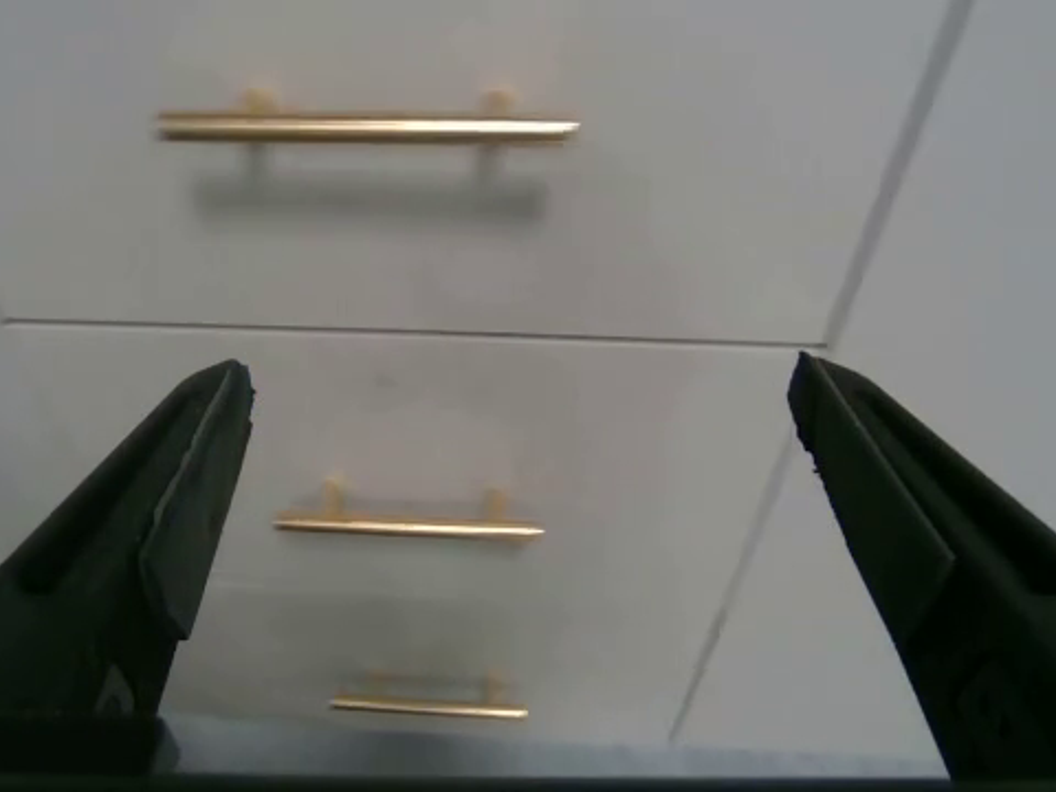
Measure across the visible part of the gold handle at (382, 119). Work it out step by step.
True size ≈ 16.5 cm
Edge pixels: (157, 117), (577, 121)
Size in pixels = √((577 − 157)² + (121 − 117)²) = 420 px
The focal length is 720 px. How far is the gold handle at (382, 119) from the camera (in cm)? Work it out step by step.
Distance from the camera = focal length × true size / size in pixels = 720 × 16.5 / 420 = 28.3 cm
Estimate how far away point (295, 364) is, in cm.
39.4
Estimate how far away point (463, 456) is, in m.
0.440
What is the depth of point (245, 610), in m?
0.592
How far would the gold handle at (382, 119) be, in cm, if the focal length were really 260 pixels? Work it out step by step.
Distance from the camera = focal length × true size / size in pixels = 260 × 16.5 / 420 = 10.2 cm
